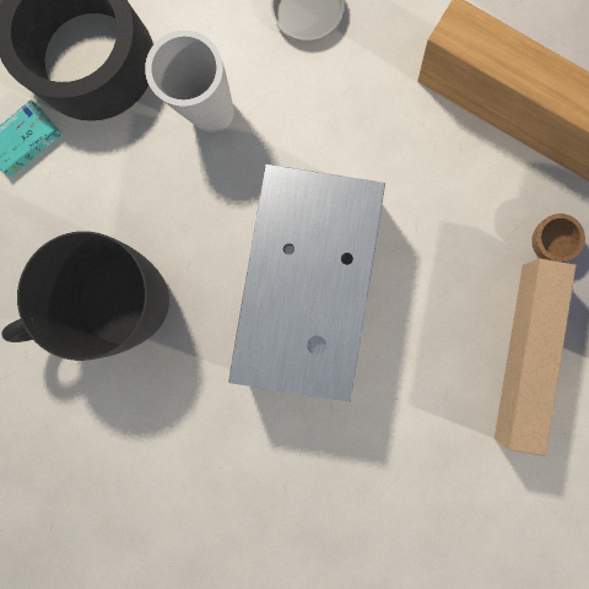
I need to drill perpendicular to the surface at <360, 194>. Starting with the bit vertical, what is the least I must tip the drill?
0 degrees

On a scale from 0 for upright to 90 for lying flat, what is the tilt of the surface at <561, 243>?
90 degrees

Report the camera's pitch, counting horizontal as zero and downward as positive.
83 degrees

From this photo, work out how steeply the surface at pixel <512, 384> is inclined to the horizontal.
90 degrees

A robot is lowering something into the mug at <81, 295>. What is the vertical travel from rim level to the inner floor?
73 millimeters

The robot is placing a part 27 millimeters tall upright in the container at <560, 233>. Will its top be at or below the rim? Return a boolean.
false

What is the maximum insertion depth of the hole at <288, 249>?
9 millimeters

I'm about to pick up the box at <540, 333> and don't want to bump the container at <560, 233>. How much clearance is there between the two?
4 millimeters

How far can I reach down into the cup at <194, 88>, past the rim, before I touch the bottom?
75 millimeters

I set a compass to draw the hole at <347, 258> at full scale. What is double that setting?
8 millimeters

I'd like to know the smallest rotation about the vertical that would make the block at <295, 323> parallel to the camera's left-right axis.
81 degrees

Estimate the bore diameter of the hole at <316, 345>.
13 millimeters

